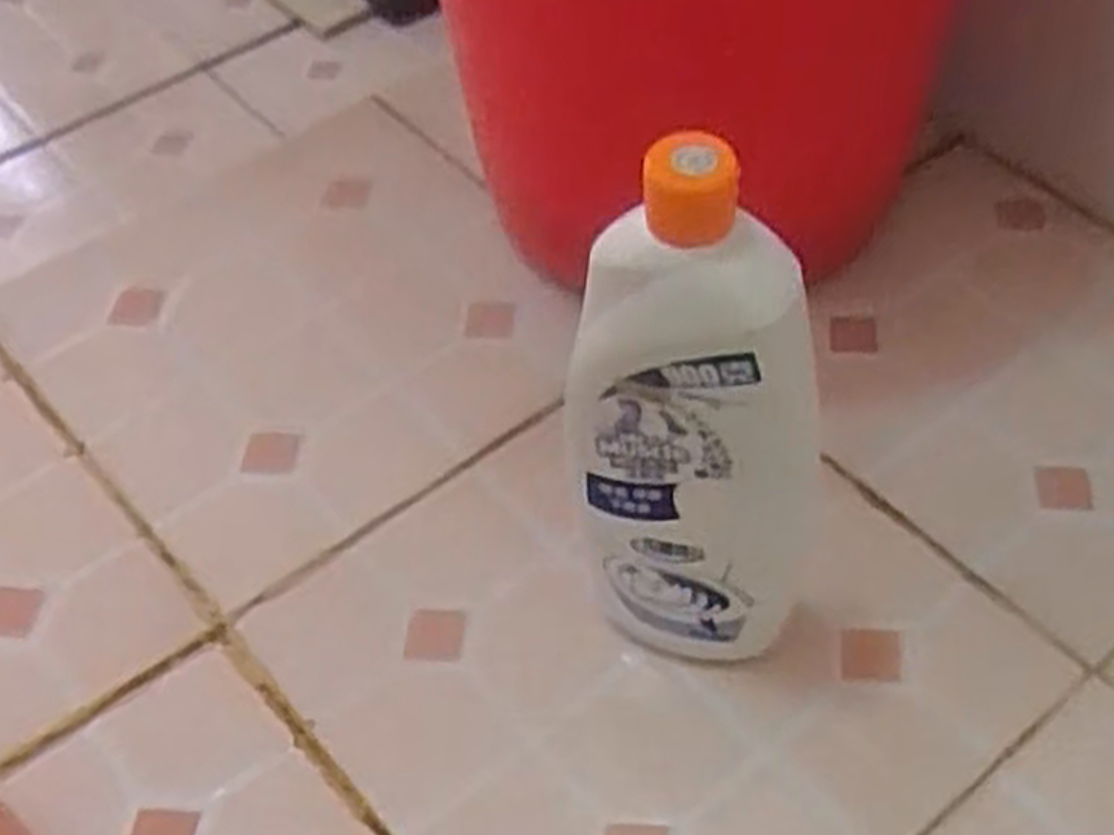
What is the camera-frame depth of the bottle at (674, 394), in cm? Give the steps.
Edge pixels: (694, 129), (694, 661)
Physical size across the line of sight ~ 21.4 cm
Size in the image = 661 - 129 = 532 px
Focal length ~ 1230 px
Depth = focal length * physical size / size in the image = 1230 * 21.4 / 532 = 49.5 cm
